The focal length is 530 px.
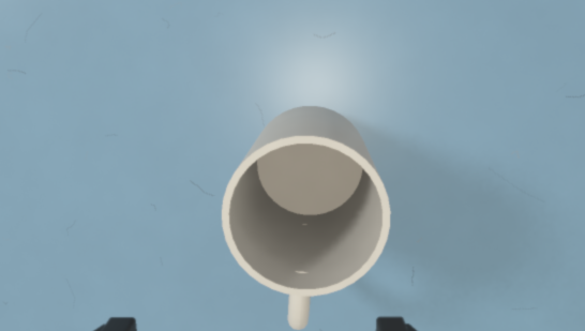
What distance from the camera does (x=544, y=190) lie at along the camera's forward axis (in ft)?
1.031

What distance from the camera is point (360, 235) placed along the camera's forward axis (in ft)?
0.815

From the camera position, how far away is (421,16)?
0.973 ft

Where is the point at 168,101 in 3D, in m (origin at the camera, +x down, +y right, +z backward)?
(-0.037, -0.073, -0.314)

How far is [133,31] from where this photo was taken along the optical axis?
0.306 m

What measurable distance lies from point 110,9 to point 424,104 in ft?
0.610

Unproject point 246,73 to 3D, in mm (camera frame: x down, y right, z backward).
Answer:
(-53, -26, -308)

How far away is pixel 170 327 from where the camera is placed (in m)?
0.346

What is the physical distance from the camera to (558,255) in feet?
1.058

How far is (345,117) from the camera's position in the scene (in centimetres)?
31.1

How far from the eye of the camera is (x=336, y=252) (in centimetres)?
25.2

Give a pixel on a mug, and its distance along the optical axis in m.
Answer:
[306,208], 0.320 m
